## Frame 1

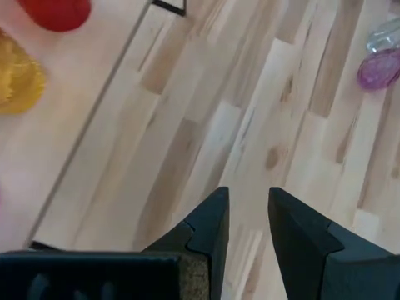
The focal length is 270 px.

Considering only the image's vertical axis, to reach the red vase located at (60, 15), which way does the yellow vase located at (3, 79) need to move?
Up.

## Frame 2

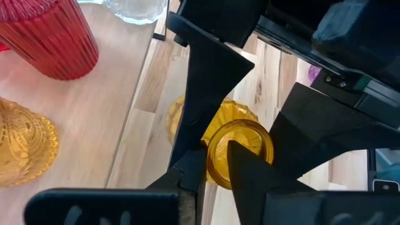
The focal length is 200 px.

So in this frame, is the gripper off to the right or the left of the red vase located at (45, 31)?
Right.

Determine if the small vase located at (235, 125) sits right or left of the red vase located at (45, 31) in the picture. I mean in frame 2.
Right.

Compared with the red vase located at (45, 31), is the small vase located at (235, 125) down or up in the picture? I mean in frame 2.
Down.

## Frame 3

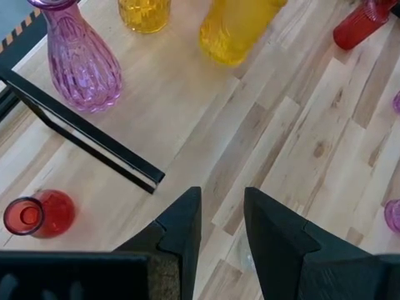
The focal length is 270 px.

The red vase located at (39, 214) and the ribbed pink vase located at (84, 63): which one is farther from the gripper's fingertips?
The red vase.

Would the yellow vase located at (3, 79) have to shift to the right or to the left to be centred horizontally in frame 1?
Right.

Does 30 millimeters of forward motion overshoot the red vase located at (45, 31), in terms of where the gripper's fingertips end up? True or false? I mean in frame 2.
False.

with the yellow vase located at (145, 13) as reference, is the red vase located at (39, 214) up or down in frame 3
Down.

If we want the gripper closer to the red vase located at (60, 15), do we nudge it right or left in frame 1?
Left.

